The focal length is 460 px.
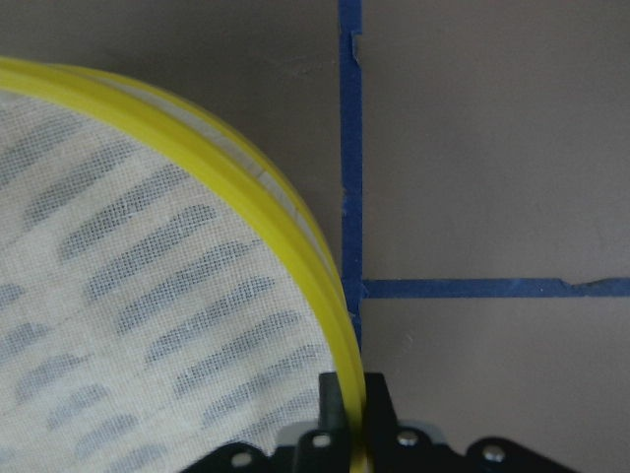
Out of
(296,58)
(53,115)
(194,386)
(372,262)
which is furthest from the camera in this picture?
(372,262)

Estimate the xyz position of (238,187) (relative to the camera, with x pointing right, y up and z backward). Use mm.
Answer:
(-20, 13, -116)

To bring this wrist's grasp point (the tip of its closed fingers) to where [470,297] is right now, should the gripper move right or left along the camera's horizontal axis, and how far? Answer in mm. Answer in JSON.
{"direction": "right", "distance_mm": 65}

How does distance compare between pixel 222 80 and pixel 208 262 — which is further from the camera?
pixel 222 80

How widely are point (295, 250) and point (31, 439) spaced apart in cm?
14.0

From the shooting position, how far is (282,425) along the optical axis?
171mm

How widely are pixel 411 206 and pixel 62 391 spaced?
16.7 cm

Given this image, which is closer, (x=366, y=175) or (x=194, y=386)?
(x=194, y=386)

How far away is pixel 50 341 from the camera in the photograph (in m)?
0.167

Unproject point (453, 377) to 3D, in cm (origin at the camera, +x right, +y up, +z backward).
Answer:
(7.3, -7.4, -24.2)

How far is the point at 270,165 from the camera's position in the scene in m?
0.146

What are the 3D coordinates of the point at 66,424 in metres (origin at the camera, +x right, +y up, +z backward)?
(-0.096, -0.072, -0.175)

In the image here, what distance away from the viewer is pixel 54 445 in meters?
0.177

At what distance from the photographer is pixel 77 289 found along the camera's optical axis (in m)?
0.163

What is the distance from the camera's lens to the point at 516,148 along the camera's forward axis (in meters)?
0.211

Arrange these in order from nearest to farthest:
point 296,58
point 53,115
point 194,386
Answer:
point 53,115, point 194,386, point 296,58

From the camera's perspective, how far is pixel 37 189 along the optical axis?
15.3 cm

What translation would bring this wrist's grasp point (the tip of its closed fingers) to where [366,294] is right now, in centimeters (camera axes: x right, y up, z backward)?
(1.3, 2.9, -7.2)

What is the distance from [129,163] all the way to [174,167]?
1.5cm

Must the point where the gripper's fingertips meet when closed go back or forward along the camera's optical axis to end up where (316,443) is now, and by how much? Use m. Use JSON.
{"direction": "back", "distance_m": 0.048}

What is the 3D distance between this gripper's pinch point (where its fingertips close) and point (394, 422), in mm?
39

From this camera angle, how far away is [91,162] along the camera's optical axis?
5.88 inches

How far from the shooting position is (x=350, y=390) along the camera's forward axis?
0.134 meters

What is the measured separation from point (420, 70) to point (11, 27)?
18.6cm

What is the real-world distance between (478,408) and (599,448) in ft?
0.234

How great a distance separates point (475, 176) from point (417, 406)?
0.414 ft

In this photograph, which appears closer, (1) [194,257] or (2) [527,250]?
(1) [194,257]
